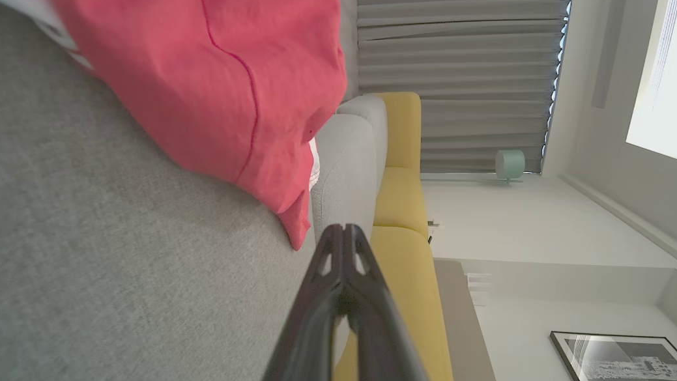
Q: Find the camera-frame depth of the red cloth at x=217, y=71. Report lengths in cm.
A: 11.5 cm
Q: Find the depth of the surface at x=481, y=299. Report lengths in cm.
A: 199.9 cm
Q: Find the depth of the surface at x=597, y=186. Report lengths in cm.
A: 296.0 cm
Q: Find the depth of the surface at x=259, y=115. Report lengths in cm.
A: 12.9 cm
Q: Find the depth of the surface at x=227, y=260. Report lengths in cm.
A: 19.9 cm
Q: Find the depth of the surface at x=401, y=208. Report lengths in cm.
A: 200.1 cm
